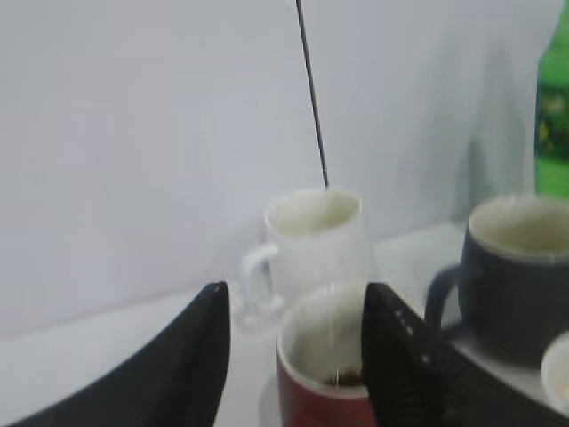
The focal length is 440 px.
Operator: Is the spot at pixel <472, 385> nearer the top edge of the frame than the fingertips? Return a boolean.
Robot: false
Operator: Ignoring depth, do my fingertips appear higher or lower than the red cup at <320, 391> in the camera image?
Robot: higher
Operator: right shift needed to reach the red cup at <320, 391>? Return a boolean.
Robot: true
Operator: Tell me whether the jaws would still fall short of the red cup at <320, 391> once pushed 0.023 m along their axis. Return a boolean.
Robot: true
